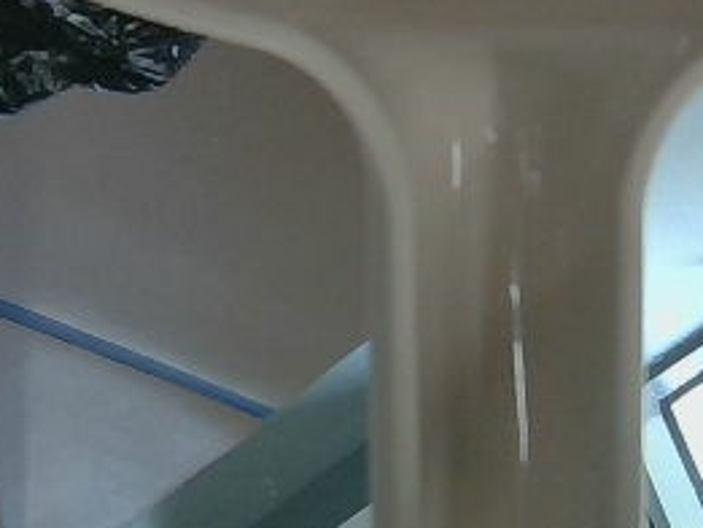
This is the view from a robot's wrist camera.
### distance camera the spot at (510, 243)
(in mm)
145 millimetres

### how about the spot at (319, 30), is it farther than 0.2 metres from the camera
no

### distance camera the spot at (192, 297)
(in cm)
56.1 centimetres

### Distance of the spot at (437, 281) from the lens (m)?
0.144 metres

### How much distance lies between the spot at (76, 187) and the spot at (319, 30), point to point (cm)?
36.9 centimetres

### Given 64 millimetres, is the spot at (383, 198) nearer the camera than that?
no

